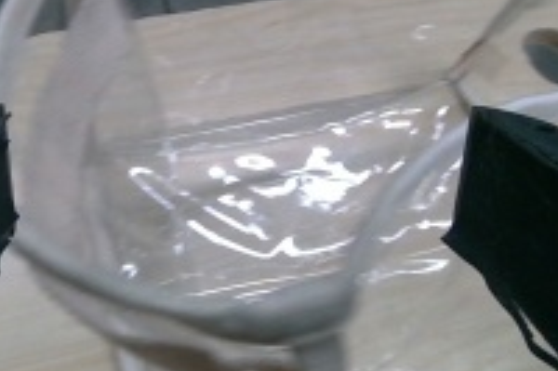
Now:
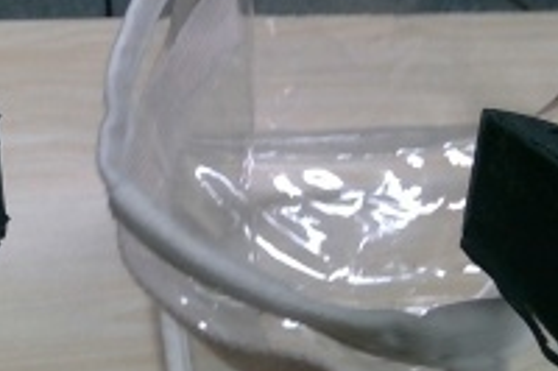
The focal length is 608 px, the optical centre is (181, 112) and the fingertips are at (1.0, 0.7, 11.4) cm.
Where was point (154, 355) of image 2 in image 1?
[106, 354]
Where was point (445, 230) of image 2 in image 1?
[380, 195]
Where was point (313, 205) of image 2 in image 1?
[249, 188]
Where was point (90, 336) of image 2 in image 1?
[43, 344]
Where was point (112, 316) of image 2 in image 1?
[60, 323]
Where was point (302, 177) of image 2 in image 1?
[236, 163]
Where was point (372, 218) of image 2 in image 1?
[307, 194]
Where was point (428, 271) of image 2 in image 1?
[364, 237]
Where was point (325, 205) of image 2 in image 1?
[260, 187]
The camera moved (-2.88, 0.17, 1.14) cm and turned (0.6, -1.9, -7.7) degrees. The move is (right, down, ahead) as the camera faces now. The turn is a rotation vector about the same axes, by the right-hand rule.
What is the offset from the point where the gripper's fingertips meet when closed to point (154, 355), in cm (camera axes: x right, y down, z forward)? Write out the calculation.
Same point in image 1: (106, 354)
Lens distortion: small
Without the rotation = (106, 354) rotated by (-0.6, 1.9, 7.7) degrees = (94, 349)
Disparity in x = 94 − 154 = -60 px
Pixels from centre = 94 − 181 = -87 px
Depth = (focal length × move right − pixels from centre × move ahead) / disparity = (608 × (-2.88) − (-87) × 1.14) / (-60) = (-1751.04 − (-99.18)) / (-60) = -1651.86 / (-60) = 27.5 cm
Right of the camera = (x − centre x) × depth / focal length = (154 − 181) × 27.5 / 608 = -1.2 cm
Down from the camera = (y − centre y) × depth / focal length = (355 − 112) × 27.5 / 608 = 11.0 cm
Offset = (right, down, depth) − fingertips = (-1.2, 11.0, 27.5) − (1.0, 0.7, 11.4) = (-2.2, 10.3, 16.1) cm
If I closed now, would that point be between the fingertips? no
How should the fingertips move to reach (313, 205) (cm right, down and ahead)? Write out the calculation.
Same point in image 1: (249, 188)
Lens distortion: small
Without the rotation = (249, 188) rotated by (-0.6, 1.9, 7.7) degrees = (258, 205)
Disparity in x = 258 − 313 = -55 px
Pixels from centre = 258 − 181 = 77 px
Depth = (focal length × move right − pixels from centre × move ahead) / disparity = (608 × (-2.88) − 77 × 1.14) / (-55) = (-1751.04 − 87.78) / (-55) = -1838.82 / (-55) = 33.4 cm
Right of the camera = (x − centre x) × depth / focal length = (313 − 181) × 33.4 / 608 = 7.3 cm
Down from the camera = (y − centre y) × depth / focal length = (205 − 112) × 33.4 / 608 = 5.1 cm
Offset = (right, down, depth) − fingertips = (7.3, 5.1, 33.4) − (1.0, 0.7, 11.4) = (6.3, 4.4, 22.0) cm
If I closed now, would that point be between the fingertips? no
